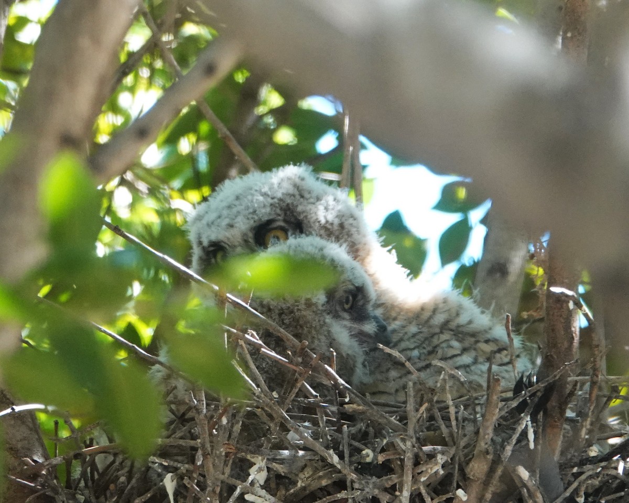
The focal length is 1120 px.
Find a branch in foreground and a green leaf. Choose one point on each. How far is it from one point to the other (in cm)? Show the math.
Branch in foreground: at (259, 318), depth ≈ 69.8 cm
Green leaf: at (274, 274), depth ≈ 52.0 cm
Difference across the image ≈ 3.5 cm
Depth difference = 69.8 - 52.0 = 17.8 cm
Distance = √(difference across the image² + depth difference²) = √(3.5² + 17.8²) = 18.1 cm
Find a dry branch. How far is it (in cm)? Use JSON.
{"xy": [165, 109], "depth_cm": 88.3}
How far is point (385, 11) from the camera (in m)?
0.479
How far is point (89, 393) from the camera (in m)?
0.515
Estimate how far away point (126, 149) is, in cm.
83.5
